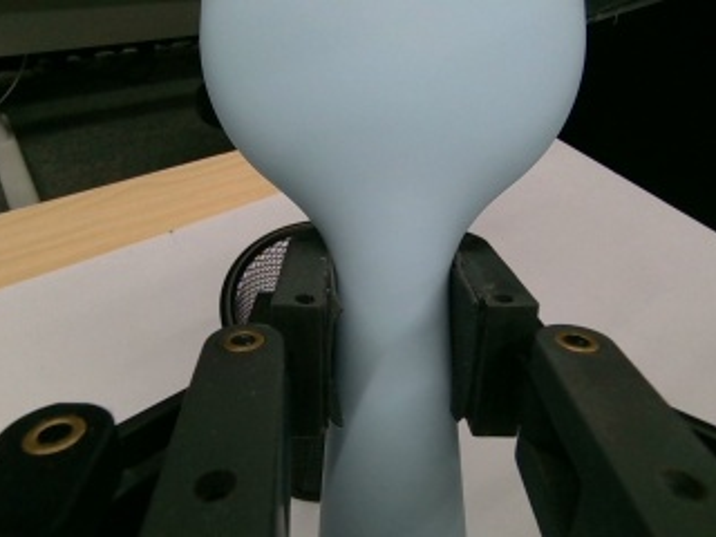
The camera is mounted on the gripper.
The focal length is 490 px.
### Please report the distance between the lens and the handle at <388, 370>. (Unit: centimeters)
It's roughly 9.1 cm from the lens.

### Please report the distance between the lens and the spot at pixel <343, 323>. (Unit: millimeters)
Looks like 93 mm.

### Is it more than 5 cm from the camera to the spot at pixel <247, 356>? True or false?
True.

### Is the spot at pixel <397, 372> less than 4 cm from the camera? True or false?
False.

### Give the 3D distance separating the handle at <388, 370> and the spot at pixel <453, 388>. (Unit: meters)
I get 0.014 m.

